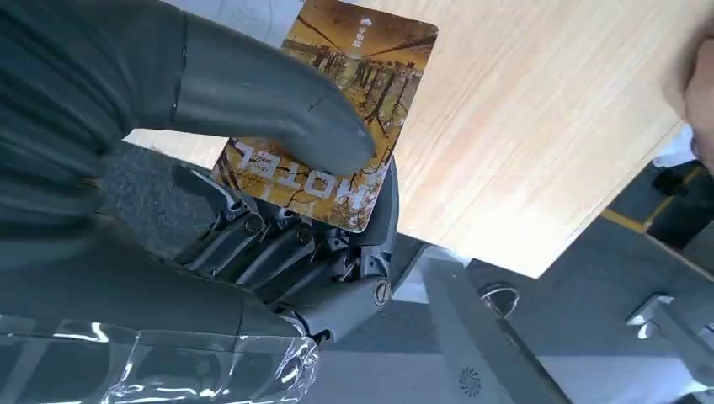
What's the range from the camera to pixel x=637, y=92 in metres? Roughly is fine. 0.4 m
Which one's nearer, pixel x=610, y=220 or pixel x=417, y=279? Pixel x=417, y=279
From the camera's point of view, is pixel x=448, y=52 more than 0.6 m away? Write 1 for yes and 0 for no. 0
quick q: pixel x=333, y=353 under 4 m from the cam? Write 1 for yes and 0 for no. 1
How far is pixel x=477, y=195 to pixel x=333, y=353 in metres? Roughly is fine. 1.5 m
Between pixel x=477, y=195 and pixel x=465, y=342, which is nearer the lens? Pixel x=477, y=195
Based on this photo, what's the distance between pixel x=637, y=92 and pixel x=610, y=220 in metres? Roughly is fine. 1.9 m
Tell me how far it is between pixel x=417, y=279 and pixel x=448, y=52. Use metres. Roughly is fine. 1.4 m
